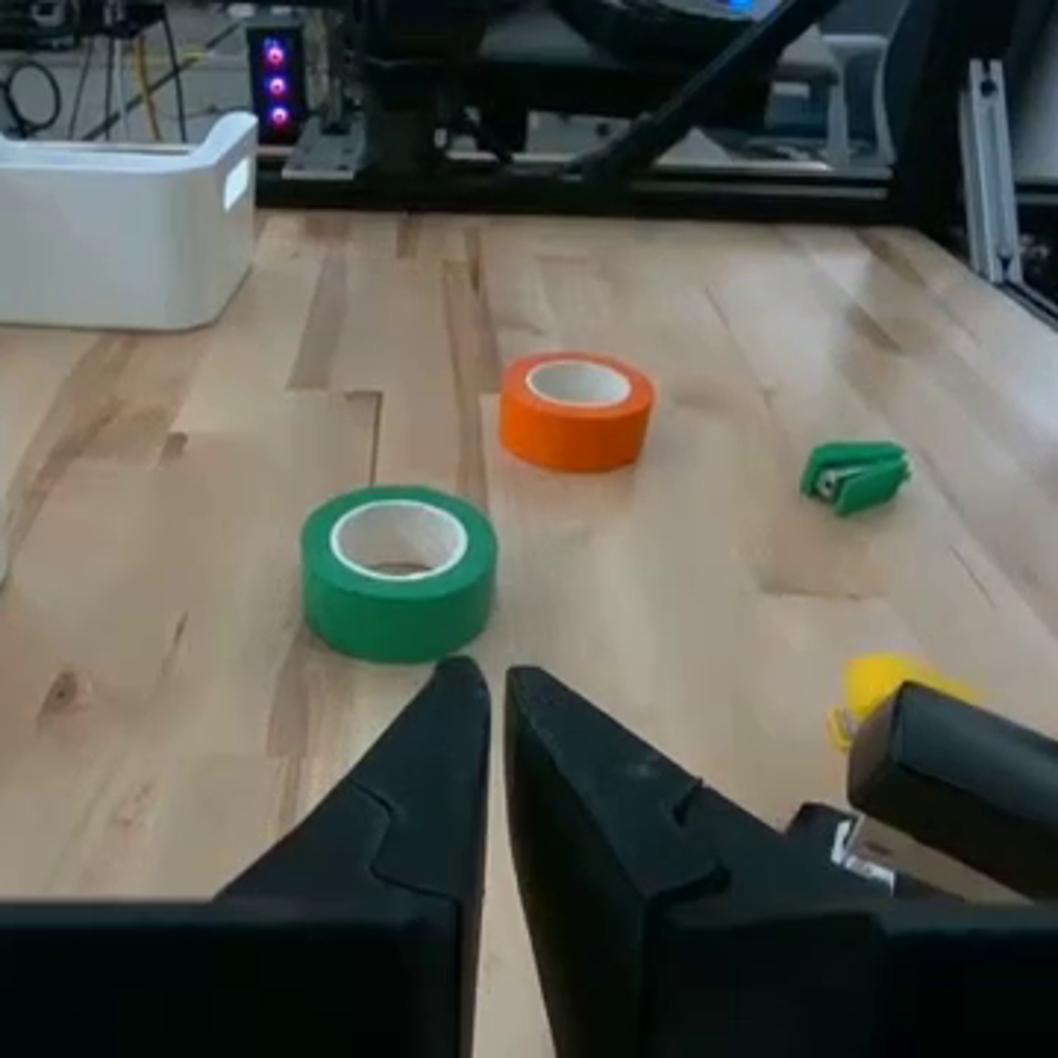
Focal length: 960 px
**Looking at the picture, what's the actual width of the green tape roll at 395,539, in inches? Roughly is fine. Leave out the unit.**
2

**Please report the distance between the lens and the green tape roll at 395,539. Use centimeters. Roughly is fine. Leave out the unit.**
32

